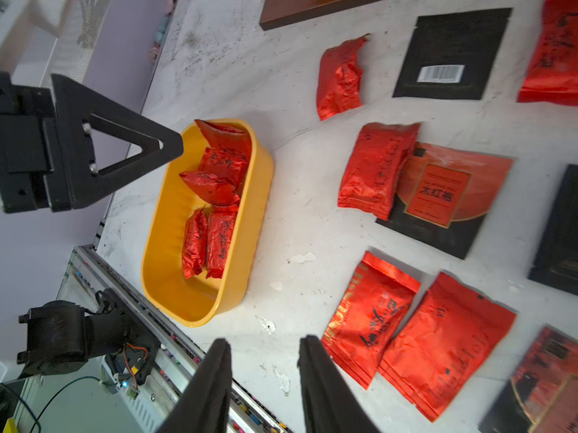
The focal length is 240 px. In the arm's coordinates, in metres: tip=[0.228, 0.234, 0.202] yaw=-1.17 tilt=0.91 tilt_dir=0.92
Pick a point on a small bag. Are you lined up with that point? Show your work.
Small bag: at (381, 291)
Spot straight below the gripper: (361, 314)
Error right in the image ≈ 0.021 m
Error up in the image ≈ 0.021 m
Image right, in the arm's axes = (cos(yaw), sin(yaw)) = (cos(-1.17), sin(-1.17)) = (0.390, -0.921)
Image up, in the arm's axes = (-sin(yaw), cos(yaw)) = (0.921, 0.390)
Move = error right × image right + error up × image up = 0.021 × (0.390, -0.921) + 0.021 × (0.921, 0.390) = (0.028, -0.011) m
New position = tip + move = (0.228, 0.234) + (0.028, -0.011) = (0.256, 0.223) m
Distance to move = √(0.028² + (-0.011)²) = 0.030 m
Lined up (within 0.02 m)? 0.030 ≥ 0.02, so no
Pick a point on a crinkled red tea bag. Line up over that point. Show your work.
Crinkled red tea bag: at (193, 257)
Spot straight below the gripper: (361, 314)
Error right in the image ≈ -0.215 m
Error up in the image ≈ 0.062 m
Image right, in the arm's axes = (cos(yaw), sin(yaw)) = (cos(-1.17), sin(-1.17)) = (0.390, -0.921)
Image up, in the arm's axes = (-sin(yaw), cos(yaw)) = (0.921, 0.390)
Move = error right × image right + error up × image up = -0.215 × (0.390, -0.921) + 0.062 × (0.921, 0.390) = (-0.027, 0.222) m
New position = tip + move = (0.228, 0.234) + (-0.027, 0.222) = (0.201, 0.456) m
Distance to move = √((-0.027)² + 0.222²) = 0.224 m
Lined up to begin with (within 0.02 m)? 0.224 ≥ 0.02, so no
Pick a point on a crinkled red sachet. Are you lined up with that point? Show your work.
Crinkled red sachet: at (340, 71)
Spot straight below the gripper: (361, 314)
Error right in the image ≈ 0.009 m (measured parallel to the ground, though from here the point appears left of the landing spot)
Error up in the image ≈ 0.245 m
Image right, in the arm's axes = (cos(yaw), sin(yaw)) = (cos(-1.17), sin(-1.17)) = (0.390, -0.921)
Image up, in the arm's axes = (-sin(yaw), cos(yaw)) = (0.921, 0.390)
Move = error right × image right + error up × image up = 0.009 × (0.390, -0.921) + 0.245 × (0.921, 0.390) = (0.229, 0.087) m
New position = tip + move = (0.228, 0.234) + (0.229, 0.087) = (0.457, 0.321) m
Distance to move = √(0.229² + 0.087²) = 0.245 m
Lined up (within 0.02 m)? 0.245 ≥ 0.02, so no
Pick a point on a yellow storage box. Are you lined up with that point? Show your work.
Yellow storage box: at (196, 298)
Spot straight below the gripper: (361, 314)
Error right in the image ≈ -0.227 m
Error up in the image ≈ 0.009 m
Image right, in the arm's axes = (cos(yaw), sin(yaw)) = (cos(-1.17), sin(-1.17)) = (0.390, -0.921)
Image up, in the arm's axes = (-sin(yaw), cos(yaw)) = (0.921, 0.390)
Move = error right × image right + error up × image up = -0.227 × (0.390, -0.921) + 0.009 × (0.921, 0.390) = (-0.080, 0.213) m
New position = tip + move = (0.228, 0.234) + (-0.080, 0.213) = (0.148, 0.447) m
Distance to move = √((-0.080)² + 0.213²) = 0.228 m
Lined up (within 0.02 m)? 0.228 ≥ 0.02, so no
